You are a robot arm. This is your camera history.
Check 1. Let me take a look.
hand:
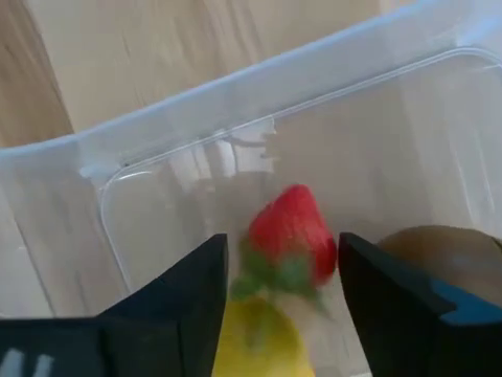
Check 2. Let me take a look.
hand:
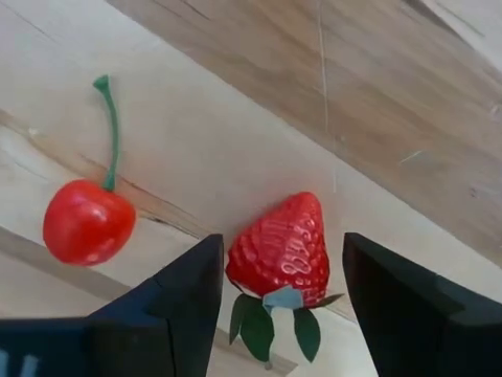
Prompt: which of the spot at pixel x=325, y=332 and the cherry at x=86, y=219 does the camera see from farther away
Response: spot at pixel x=325, y=332

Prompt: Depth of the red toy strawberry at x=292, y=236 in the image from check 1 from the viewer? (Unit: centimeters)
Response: 10.9

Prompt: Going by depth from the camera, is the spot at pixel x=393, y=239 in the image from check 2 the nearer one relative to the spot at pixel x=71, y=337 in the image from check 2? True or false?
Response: false

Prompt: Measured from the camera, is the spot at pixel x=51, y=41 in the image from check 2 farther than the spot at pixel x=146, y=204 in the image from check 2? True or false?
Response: false

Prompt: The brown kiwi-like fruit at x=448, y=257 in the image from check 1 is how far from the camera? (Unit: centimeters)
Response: 9.9

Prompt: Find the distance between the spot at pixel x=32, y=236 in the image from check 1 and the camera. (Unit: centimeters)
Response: 15.9

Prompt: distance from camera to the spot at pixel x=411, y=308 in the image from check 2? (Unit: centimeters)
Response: 6.7

